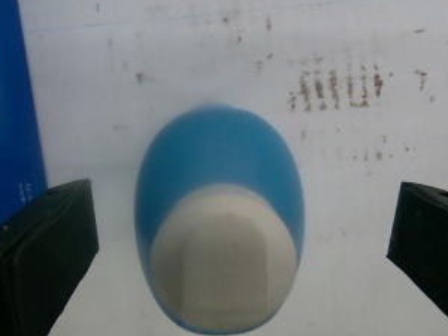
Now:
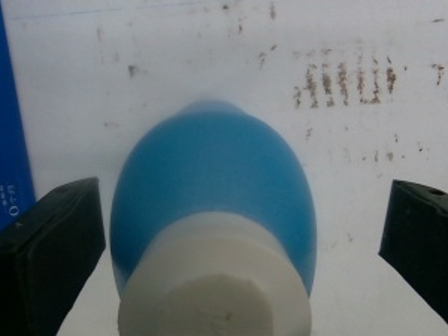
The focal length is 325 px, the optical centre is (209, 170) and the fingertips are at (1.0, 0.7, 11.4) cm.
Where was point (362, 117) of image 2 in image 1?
[352, 119]
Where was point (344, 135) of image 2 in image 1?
[336, 136]
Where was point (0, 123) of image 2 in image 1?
[19, 126]
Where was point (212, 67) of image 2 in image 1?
[214, 74]
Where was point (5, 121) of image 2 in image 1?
[23, 125]
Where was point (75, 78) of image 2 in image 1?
[87, 85]
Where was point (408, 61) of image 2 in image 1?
[393, 68]
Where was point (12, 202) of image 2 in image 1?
[29, 199]
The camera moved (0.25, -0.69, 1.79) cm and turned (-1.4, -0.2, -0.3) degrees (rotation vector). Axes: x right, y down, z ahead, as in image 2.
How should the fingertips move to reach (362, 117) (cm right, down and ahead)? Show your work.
Match in image 1: (352, 119)
Lens distortion: small
Corrected for the turn = (352, 119) rotated by (1.4, 0.2, 0.3) degrees = (354, 112)
Shift in x = 354 - 362 = -8 px, too small to triangulate
Depth by eye ≈ 23.1 cm
Right of the camera = (x - centre x) × depth / focal length = (362 - 209) × 23.1 / 325 = 10.9 cm
Down from the camera = (y - centre y) × depth / focal length = (117 - 170) × 23.1 / 325 = -3.8 cm
Offset = (right, down, depth) - fingertips = (10.9, -3.8, 23.1) - (1.0, 0.7, 11.4) = (9.9, -4.5, 11.7) cm
Is that point where the fingertips would close? no
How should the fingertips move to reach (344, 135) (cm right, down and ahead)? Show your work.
Match in image 1: (336, 136)
Lens distortion: small
Corrected for the turn = (336, 136) rotated by (1.4, 0.2, 0.3) degrees = (338, 129)
Shift in x = 338 - 344 = -6 px, too small to triangulate
Depth by eye ≈ 23.4 cm
Right of the camera = (x - centre x) × depth / focal length = (344 - 209) × 23.4 / 325 = 9.7 cm
Down from the camera = (y - centre y) × depth / focal length = (135 - 170) × 23.4 / 325 = -2.5 cm
Offset = (right, down, depth) - fingertips = (9.7, -2.5, 23.4) - (1.0, 0.7, 11.4) = (8.7, -3.2, 12.0) cm
Is that point where the fingertips would close? no
